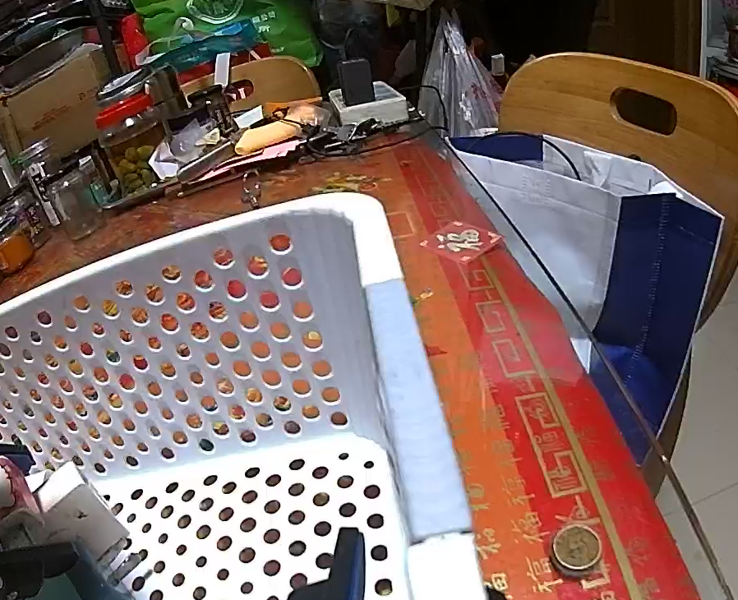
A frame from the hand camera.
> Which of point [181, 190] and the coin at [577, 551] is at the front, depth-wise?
The coin at [577, 551].
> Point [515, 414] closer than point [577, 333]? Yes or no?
Yes.
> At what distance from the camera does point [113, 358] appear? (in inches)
8.5 in.
